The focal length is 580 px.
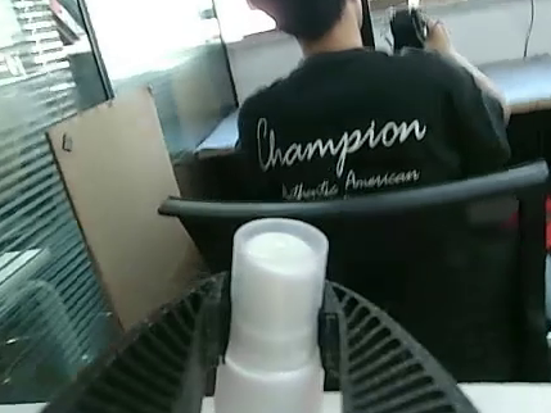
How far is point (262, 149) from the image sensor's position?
938 millimetres

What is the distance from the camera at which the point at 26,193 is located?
1128 millimetres

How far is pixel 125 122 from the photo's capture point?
4.331 ft

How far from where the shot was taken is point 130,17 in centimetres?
154.3

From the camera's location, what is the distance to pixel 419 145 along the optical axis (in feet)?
2.77

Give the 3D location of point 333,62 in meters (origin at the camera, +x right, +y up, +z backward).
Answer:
(0.089, 0.224, -0.897)

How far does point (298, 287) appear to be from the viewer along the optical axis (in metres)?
0.12

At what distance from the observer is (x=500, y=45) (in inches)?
81.61

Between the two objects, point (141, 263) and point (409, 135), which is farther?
point (141, 263)

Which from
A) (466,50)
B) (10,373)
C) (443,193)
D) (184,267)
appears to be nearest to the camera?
(443,193)

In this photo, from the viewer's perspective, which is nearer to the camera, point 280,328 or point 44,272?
point 280,328

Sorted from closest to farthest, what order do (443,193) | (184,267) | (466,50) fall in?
(443,193) < (184,267) < (466,50)

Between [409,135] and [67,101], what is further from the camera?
[67,101]

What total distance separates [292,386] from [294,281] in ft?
0.09

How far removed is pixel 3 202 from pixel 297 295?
107.2 centimetres

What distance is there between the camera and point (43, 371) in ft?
3.61

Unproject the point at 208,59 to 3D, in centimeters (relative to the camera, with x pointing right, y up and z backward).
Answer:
(-22.9, 50.4, -198.5)

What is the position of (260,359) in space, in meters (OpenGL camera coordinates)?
(-0.003, -0.034, -0.132)

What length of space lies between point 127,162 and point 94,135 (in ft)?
0.40

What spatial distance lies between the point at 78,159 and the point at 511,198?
2.673 feet

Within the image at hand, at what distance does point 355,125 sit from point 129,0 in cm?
95.0

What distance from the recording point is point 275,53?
2149 millimetres

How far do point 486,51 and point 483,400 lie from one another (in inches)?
70.58
